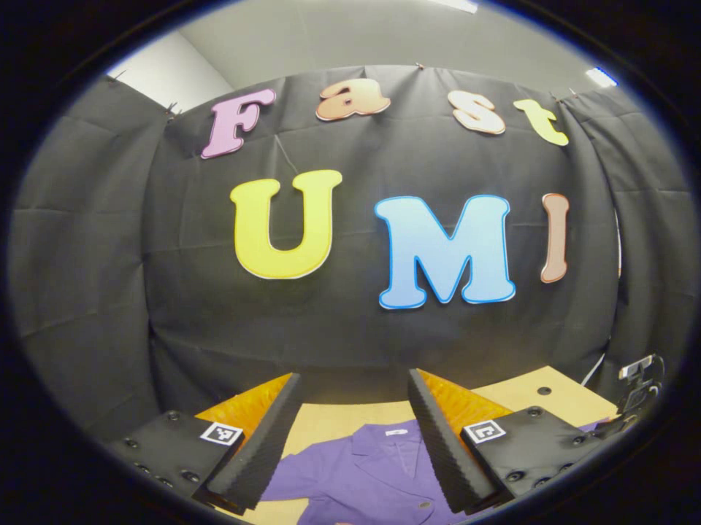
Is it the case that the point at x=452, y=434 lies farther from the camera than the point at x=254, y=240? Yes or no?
No.

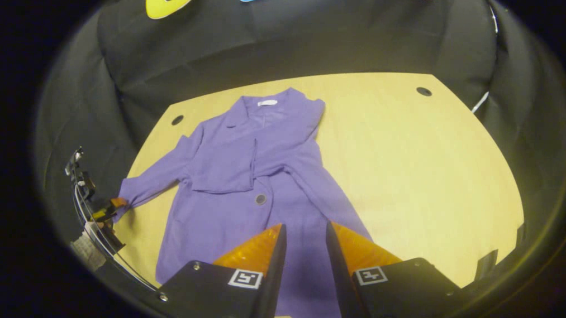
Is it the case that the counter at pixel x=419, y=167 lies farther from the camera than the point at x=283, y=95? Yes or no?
No.

